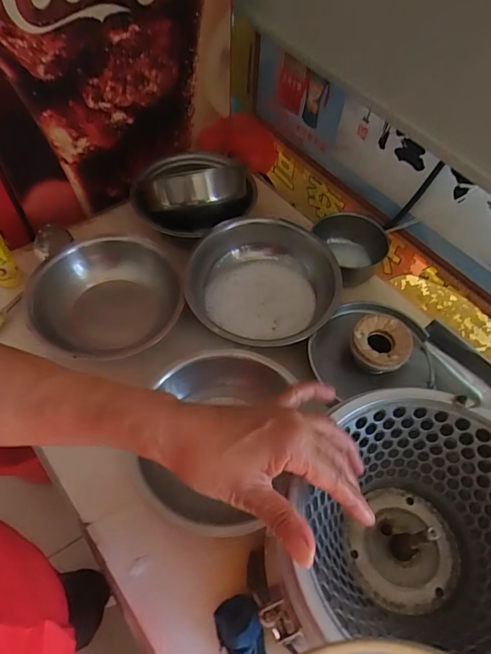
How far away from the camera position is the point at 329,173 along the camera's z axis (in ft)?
3.649

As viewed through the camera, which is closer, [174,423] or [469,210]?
[174,423]

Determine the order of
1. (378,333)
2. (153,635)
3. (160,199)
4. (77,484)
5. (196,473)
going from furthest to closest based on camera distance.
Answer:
1. (160,199)
2. (378,333)
3. (77,484)
4. (153,635)
5. (196,473)

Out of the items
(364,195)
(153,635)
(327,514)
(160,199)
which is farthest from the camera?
(364,195)

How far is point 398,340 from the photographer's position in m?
0.798

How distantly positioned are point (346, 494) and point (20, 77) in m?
0.941

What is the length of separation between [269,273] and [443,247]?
1.249ft

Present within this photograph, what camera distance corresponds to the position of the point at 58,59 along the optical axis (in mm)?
838

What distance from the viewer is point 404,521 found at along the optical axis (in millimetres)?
422

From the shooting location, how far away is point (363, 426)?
39.4 centimetres

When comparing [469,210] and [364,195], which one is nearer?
[469,210]

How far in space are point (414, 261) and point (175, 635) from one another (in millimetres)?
871

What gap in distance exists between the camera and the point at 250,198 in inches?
37.49

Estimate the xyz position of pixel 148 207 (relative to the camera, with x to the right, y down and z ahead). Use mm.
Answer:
(-216, -267, 976)

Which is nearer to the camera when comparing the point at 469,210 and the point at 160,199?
the point at 469,210

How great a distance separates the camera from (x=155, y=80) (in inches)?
37.89

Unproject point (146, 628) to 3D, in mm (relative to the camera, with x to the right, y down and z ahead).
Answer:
(-145, 444, 642)

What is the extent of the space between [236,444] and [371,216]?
904mm

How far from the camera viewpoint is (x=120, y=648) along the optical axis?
1.015 m

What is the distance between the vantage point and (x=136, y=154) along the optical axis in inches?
42.47

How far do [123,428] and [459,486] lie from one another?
0.317 meters

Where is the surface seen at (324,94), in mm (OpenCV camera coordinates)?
(181, -533, 1000)

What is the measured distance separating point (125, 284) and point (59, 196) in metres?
0.311
